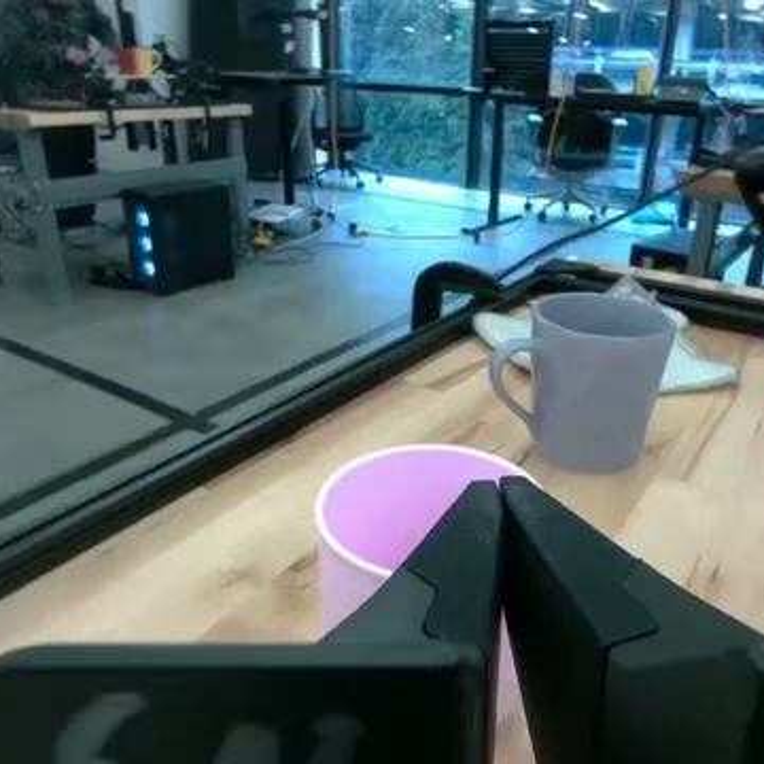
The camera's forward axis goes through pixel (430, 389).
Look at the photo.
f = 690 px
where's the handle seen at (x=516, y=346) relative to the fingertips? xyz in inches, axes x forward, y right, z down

12.7, 1.7, -1.8

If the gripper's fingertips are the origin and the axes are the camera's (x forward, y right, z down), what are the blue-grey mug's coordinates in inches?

11.3, 3.5, -1.8

